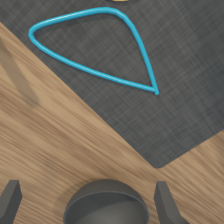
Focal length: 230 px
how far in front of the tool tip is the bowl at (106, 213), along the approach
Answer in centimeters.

23 centimeters

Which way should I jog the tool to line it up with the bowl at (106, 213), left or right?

Right

